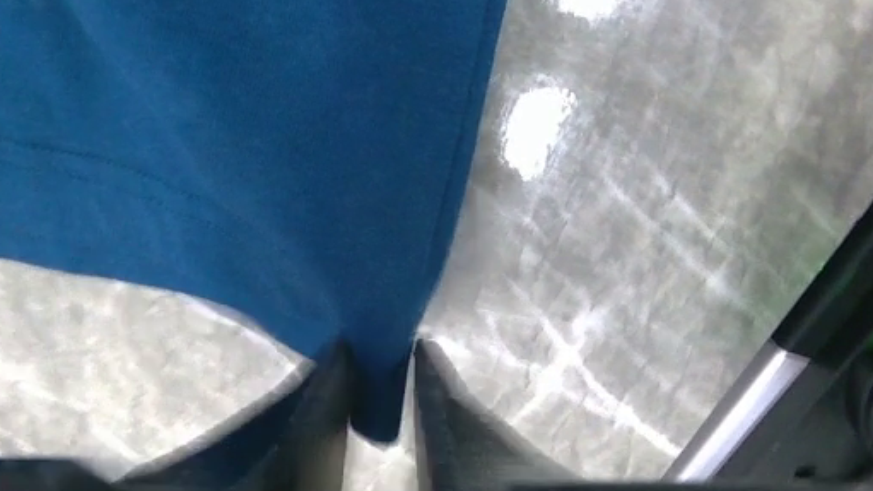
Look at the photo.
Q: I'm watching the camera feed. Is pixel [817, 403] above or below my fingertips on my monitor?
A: Below.
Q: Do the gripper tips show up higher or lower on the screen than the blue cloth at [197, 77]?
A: Lower.
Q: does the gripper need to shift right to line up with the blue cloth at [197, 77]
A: No.
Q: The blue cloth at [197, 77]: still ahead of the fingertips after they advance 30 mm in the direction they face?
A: Yes.
